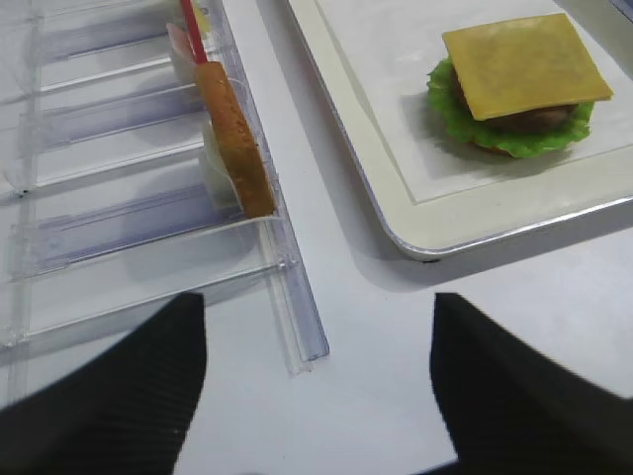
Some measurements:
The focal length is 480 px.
**Question:** fingertips to the cheese at pixel [521, 64] under 14 cm?
**Answer:** nope

